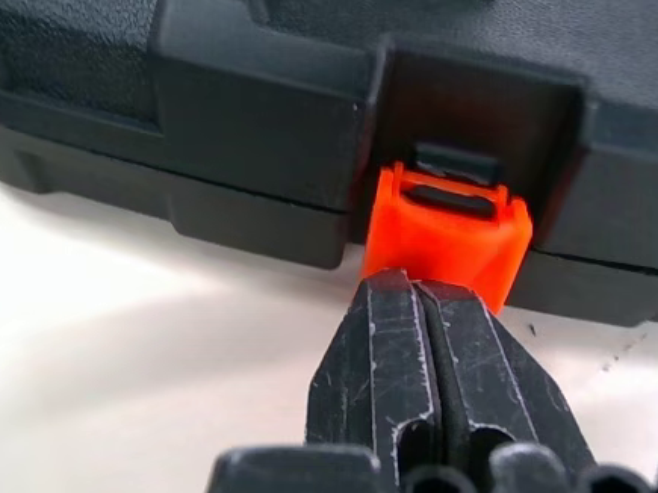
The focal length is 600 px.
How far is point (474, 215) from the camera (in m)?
0.100
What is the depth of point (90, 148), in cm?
11.4
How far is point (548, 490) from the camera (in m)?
0.050
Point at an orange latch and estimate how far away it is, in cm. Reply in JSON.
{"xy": [445, 227], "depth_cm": 9.7}
